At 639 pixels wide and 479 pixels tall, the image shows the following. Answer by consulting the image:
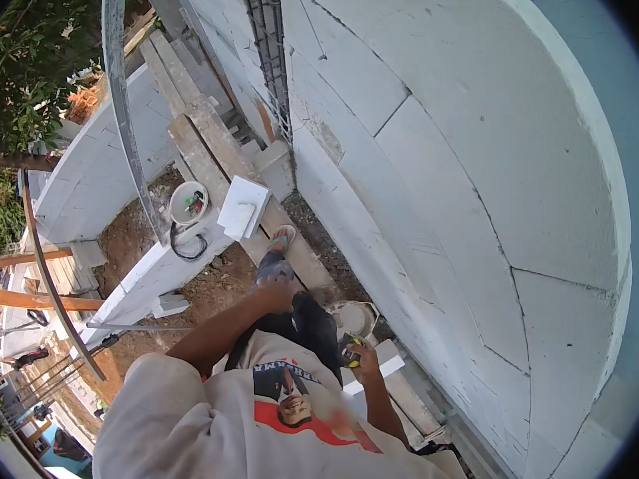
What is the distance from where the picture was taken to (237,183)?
1123 millimetres

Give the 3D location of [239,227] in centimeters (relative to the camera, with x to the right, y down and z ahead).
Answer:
(-38.3, -5.7, 113.9)

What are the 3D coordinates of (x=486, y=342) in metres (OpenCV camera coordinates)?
(0.434, 0.263, 0.487)

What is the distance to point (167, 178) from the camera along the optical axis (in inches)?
115.42

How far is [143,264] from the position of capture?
137.5 centimetres

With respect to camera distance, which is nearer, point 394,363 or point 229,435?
point 229,435

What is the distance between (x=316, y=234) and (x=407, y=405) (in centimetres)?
216.1

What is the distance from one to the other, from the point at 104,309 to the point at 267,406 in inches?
82.43

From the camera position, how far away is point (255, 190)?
112.9cm

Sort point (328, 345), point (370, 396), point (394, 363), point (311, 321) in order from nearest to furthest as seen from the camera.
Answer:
1. point (370, 396)
2. point (328, 345)
3. point (311, 321)
4. point (394, 363)

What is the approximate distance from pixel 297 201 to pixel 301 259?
5.844 feet

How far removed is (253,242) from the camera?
4.213 ft

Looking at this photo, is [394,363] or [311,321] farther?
[394,363]

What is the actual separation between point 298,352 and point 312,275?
2.770ft

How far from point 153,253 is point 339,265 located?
217.9 cm

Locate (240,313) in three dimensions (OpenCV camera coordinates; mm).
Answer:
(-145, 138, 426)

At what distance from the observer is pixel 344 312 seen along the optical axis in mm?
1262

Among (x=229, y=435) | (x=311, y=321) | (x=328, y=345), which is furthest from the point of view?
(x=311, y=321)

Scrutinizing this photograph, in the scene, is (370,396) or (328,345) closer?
(370,396)

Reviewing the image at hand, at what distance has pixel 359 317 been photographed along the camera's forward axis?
1.243m

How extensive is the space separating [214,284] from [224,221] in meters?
2.314

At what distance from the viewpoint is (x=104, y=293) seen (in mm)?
2952

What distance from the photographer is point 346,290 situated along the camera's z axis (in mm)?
3086
